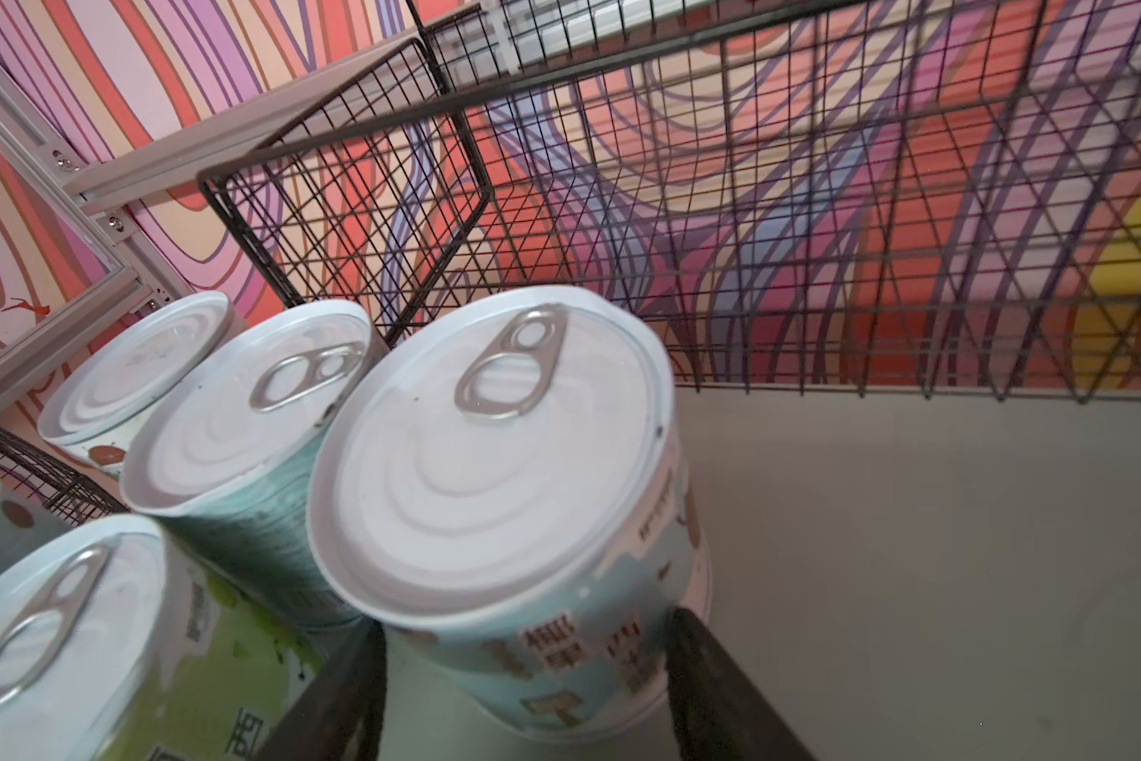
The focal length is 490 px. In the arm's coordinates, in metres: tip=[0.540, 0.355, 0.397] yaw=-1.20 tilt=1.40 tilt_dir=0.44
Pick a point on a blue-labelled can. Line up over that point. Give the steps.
Blue-labelled can: at (490, 468)
Spot straight below the gripper: (512, 638)
Error right in the image: about 0.006 m (measured in the arm's xy plane; from this camera angle, the point appears left of the landing spot)
Error up in the image: about 0.016 m
Image right, in the arm's axes = (cos(yaw), sin(yaw)) = (cos(-1.20), sin(-1.20)) = (0.362, -0.932)
Image up, in the arm's axes = (-sin(yaw), cos(yaw)) = (0.932, 0.362)
Move = error right * image right + error up * image up = 0.006 * (0.362, -0.932) + 0.016 * (0.932, 0.362) = (0.017, 0.000) m
New position = tip + move = (0.540, 0.355) + (0.017, 0.000) = (0.557, 0.355) m
Length of the move = sqrt(0.017^2 + 0.000^2) = 0.017 m
Lined up already (within 0.02 m)? 0.017 < 0.02, so yes
